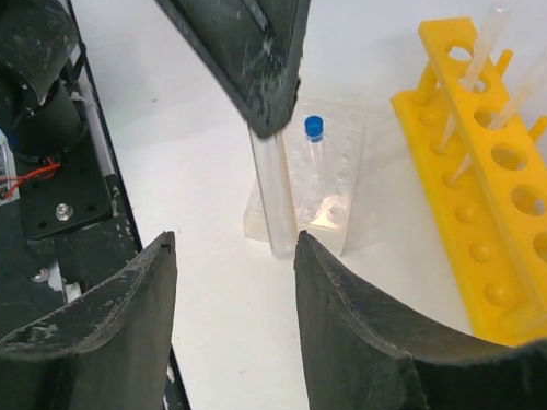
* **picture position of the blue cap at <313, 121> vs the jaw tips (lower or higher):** higher
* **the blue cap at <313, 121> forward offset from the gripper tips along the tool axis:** 15 centimetres
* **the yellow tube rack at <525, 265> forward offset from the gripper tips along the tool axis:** 5 centimetres
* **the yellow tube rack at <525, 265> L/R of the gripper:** right
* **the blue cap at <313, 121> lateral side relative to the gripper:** right
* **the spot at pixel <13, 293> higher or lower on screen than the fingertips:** lower
